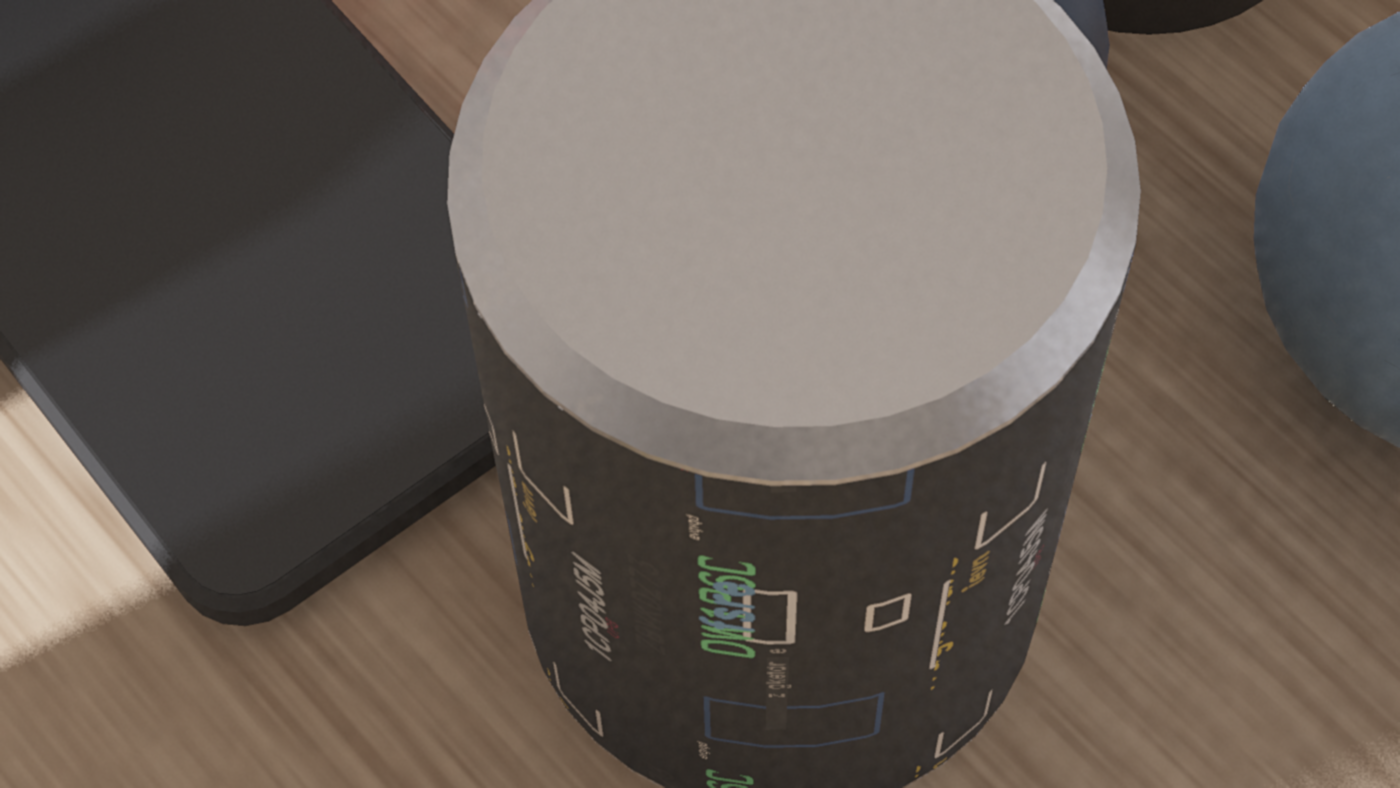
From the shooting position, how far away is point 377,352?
36.9cm

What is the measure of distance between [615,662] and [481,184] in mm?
73

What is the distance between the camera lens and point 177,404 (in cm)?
36.5

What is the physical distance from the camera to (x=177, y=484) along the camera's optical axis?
0.359 m

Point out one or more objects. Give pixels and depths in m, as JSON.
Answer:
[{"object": "can", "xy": [789, 362], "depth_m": 0.251}]

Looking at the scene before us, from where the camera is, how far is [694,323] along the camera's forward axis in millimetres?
253

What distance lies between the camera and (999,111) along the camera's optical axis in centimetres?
26.5

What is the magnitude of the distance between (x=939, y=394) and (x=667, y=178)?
0.038 meters

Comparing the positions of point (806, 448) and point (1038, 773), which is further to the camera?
point (1038, 773)

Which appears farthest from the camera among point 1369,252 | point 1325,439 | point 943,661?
point 1325,439

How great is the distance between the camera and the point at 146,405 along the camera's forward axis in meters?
0.365

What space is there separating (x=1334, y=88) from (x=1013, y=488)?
9.8 cm

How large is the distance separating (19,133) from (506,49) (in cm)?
14.5

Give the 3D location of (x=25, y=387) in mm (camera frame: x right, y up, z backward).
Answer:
(-100, 1, -370)

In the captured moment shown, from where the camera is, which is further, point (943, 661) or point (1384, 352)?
point (1384, 352)

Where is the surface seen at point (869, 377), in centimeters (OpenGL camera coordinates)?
(1.7, 0.2, -25.0)

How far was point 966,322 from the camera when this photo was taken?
0.253 meters

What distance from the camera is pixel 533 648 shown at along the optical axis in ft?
1.165
